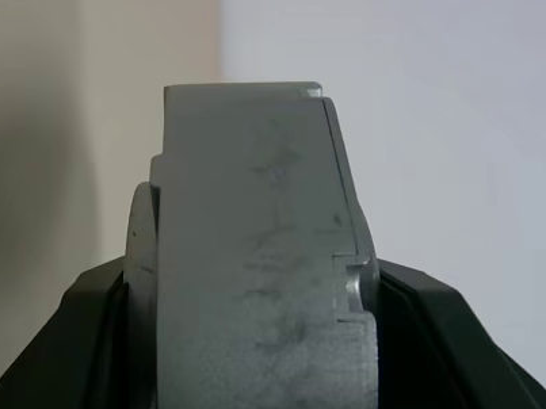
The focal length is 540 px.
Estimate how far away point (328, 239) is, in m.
0.08
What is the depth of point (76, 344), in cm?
6.9
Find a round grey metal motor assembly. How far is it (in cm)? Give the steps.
Location: (251, 262)
Endpoints: (128, 318), (373, 318)
Size in the image = 373 - 128 = 245 px
True size ≈ 3.5 cm
Distance from the camera = focal length · true size / size in the image = 540 · 3.5 / 245 = 7.7 cm
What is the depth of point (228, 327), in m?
0.07
